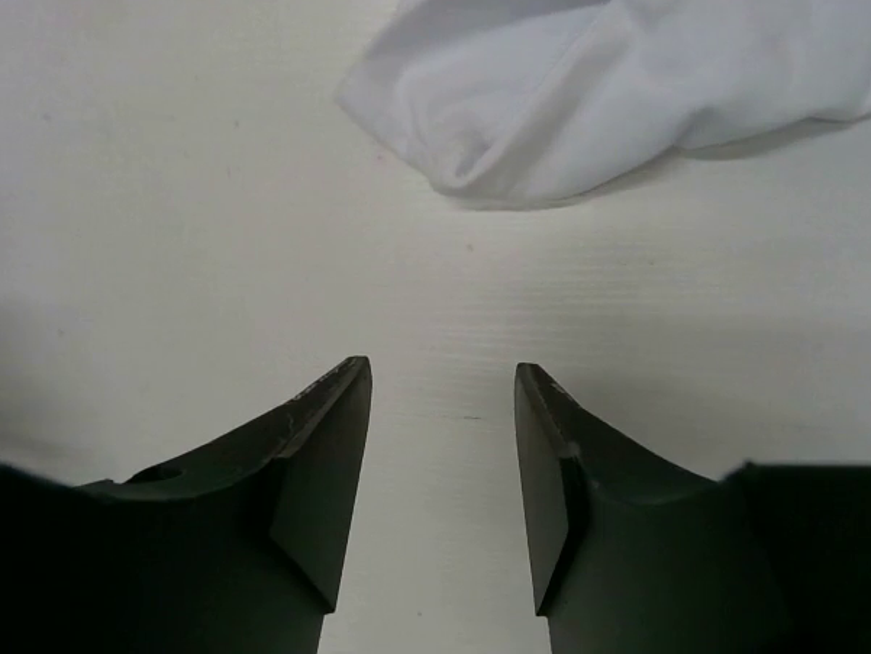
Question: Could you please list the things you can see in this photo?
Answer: White cloth, pale surface, two dark gripper fingers

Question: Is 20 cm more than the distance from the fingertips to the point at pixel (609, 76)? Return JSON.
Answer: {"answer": true}

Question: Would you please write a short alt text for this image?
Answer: Two dark gripper fingers over a pale surface with a crumpled white fabric near the top.

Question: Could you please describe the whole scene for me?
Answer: The camera looks at a pale, mostly bare surface with a few small specks and marks. A folded piece of white fabric lies at the top, running off toward the right. Two dark gripper fingers reach in from the bottom, with an open gap between them.

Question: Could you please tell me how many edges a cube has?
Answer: 12 edges

